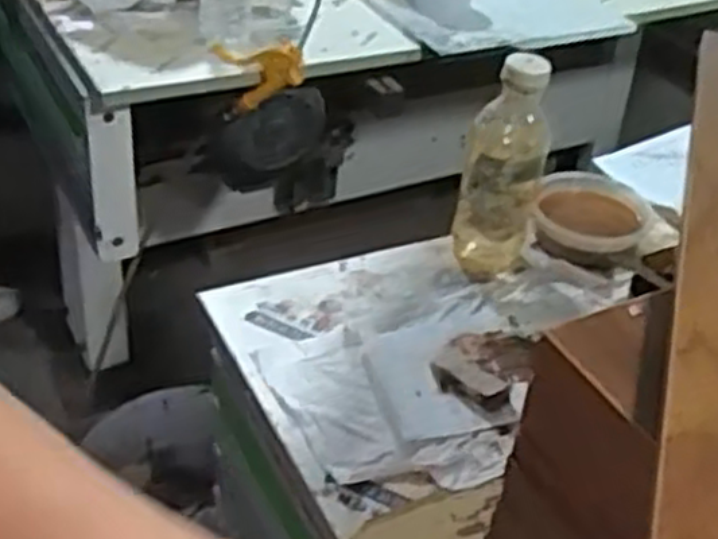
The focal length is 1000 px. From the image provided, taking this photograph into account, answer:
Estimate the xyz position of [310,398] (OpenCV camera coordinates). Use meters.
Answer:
(-0.036, 0.100, 0.807)

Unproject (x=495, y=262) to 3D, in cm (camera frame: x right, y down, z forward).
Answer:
(13.2, -0.8, 95.7)

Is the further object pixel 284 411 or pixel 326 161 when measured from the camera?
pixel 326 161

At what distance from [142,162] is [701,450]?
1196 mm

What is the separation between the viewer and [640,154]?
3.823ft

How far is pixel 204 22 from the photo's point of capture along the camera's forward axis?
1329mm

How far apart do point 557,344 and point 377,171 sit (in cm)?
164.0

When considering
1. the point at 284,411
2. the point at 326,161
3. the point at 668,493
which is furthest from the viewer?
the point at 326,161

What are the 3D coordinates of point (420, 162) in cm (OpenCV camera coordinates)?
(13.0, -22.3, 205.2)

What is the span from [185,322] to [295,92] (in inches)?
45.75

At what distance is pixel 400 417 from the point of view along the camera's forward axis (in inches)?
31.17

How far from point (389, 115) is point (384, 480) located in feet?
4.28

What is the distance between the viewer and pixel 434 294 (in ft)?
3.03

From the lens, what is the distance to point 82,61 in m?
1.22

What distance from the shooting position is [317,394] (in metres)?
0.81

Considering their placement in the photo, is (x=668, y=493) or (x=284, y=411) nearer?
(x=668, y=493)

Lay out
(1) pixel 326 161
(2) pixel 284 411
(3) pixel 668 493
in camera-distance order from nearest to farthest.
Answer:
1. (3) pixel 668 493
2. (2) pixel 284 411
3. (1) pixel 326 161

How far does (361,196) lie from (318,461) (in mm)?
1379

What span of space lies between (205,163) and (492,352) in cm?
69.4

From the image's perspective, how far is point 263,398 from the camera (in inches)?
31.74

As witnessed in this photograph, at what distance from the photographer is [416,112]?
6.433 ft

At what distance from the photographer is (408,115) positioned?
6.426 ft
